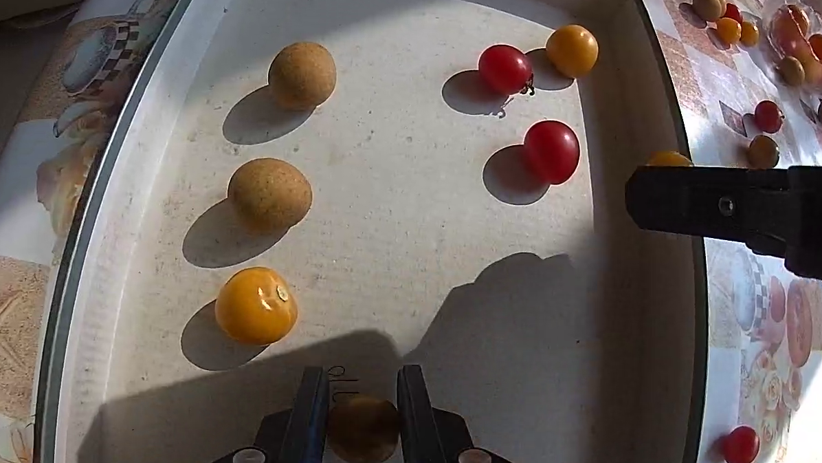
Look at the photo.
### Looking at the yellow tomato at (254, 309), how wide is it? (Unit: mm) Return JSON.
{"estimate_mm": 23}

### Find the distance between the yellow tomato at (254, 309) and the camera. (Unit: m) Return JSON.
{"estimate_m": 0.12}

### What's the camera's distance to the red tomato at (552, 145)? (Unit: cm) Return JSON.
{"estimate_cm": 14}

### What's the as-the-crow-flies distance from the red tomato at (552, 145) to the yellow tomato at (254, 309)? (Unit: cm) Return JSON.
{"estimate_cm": 12}

